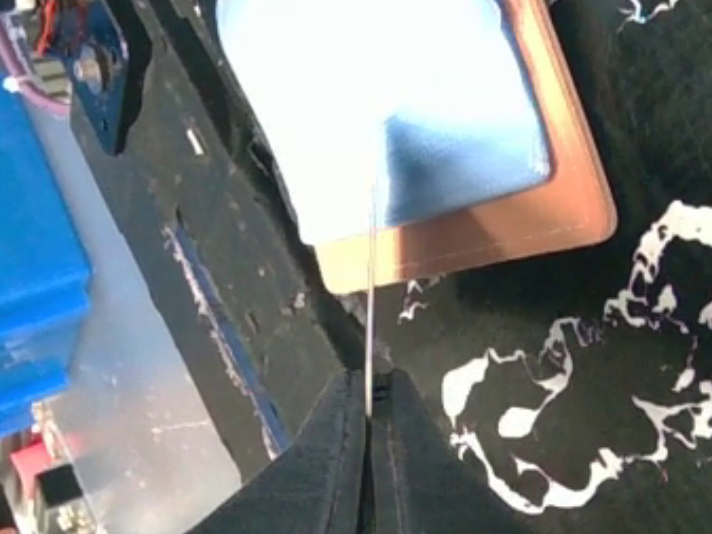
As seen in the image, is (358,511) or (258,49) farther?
(258,49)

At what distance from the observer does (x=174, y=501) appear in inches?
18.75

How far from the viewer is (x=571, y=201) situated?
158 millimetres

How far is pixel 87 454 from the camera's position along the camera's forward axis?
0.654 meters

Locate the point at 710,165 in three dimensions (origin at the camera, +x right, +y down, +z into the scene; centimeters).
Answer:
(5.4, -1.5, 13.8)

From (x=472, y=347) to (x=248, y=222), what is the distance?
119 millimetres

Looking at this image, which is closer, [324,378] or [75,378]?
[324,378]

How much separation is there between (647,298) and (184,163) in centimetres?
21.3

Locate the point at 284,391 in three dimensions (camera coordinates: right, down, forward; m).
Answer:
(-0.024, 0.042, 0.312)

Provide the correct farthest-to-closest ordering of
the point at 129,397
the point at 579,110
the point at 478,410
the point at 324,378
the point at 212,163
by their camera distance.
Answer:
the point at 129,397
the point at 212,163
the point at 324,378
the point at 478,410
the point at 579,110

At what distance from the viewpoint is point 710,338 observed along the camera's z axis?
0.147m

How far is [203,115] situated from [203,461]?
168 mm

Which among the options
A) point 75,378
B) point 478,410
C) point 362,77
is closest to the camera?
point 362,77

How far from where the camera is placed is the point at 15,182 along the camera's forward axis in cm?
48.1

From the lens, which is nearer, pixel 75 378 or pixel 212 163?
pixel 212 163

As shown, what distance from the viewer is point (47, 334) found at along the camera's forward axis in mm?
528

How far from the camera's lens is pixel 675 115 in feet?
0.461

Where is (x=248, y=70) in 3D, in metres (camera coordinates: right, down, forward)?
(-0.026, -0.048, 0.223)

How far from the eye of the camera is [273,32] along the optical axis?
0.203 m

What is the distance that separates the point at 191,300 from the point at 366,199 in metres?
0.163

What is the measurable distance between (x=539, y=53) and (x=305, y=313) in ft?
0.480

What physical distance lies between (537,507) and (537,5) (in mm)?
110

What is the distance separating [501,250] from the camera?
17.9 centimetres
